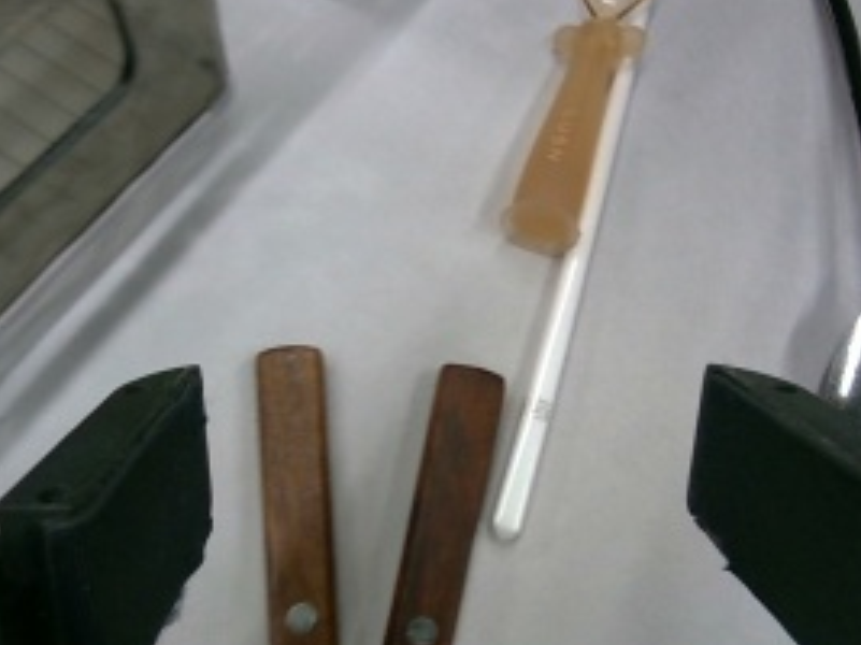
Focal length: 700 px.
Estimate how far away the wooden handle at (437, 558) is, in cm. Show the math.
Actual span ≈ 1.3 cm
Edges: (405, 552), (465, 564)
Apparent span = √((465 − 405)² + (564 − 552)²) = 61 px
Distance = focal length × actual span ÷ apparent span = 700 × 1.3 ÷ 61 = 14.9 cm
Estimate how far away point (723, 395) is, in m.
0.090
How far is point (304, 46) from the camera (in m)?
0.212
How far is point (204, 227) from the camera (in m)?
0.187
